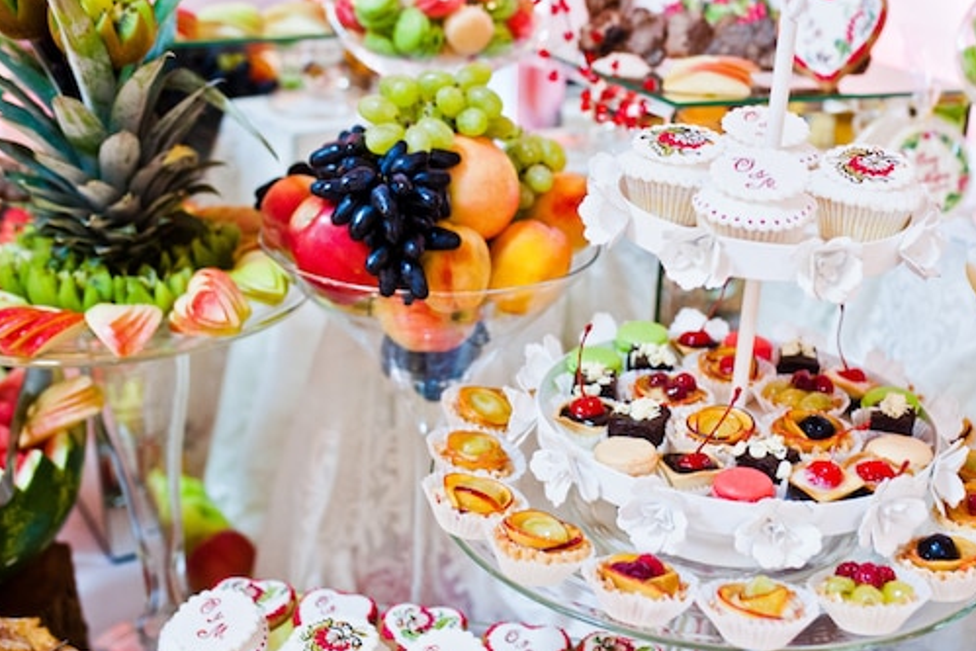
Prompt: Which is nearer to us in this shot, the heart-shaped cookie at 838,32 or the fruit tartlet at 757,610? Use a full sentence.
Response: Out of the heart-shaped cookie at 838,32 and the fruit tartlet at 757,610, closest to the camera is the fruit tartlet.

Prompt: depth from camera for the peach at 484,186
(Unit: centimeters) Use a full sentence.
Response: In camera coordinates, the peach at 484,186 has a depth of 114.6 cm.

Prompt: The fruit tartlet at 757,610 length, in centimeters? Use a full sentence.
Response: A ruler laid along the fruit tartlet at 757,610 would read about 6.2 cm.

